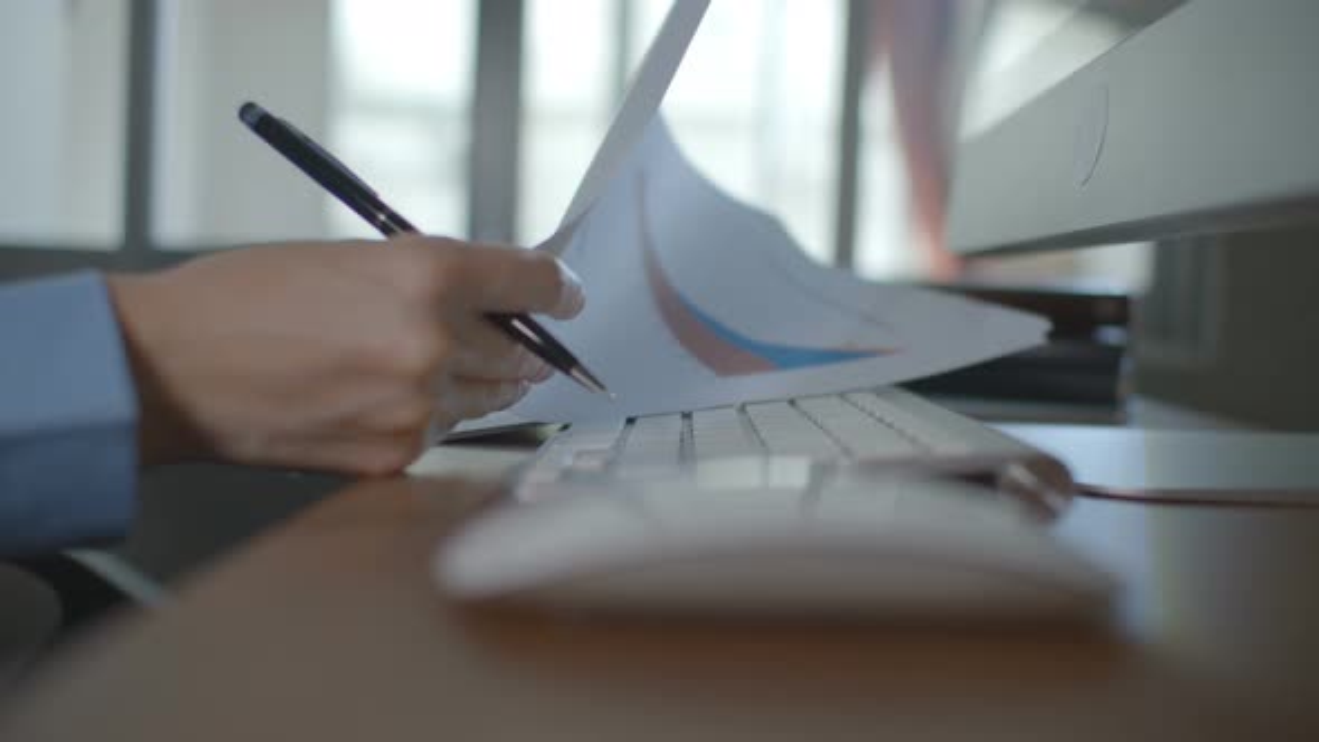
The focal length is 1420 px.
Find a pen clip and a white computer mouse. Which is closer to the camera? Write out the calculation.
Pen clip: pixel (329, 157), depth ≈ 40.9 cm
White computer mouse: pixel (776, 557), depth ≈ 22.1 cm
Compare the depths: 22.1 < 40.9
Closer: white computer mouse
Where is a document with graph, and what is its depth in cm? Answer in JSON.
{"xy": [738, 307], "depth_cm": 47.1}
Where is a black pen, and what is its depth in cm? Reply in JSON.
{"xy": [396, 224], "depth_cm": 40.6}
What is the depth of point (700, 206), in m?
0.504
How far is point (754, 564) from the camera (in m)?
0.222
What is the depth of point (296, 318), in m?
0.343
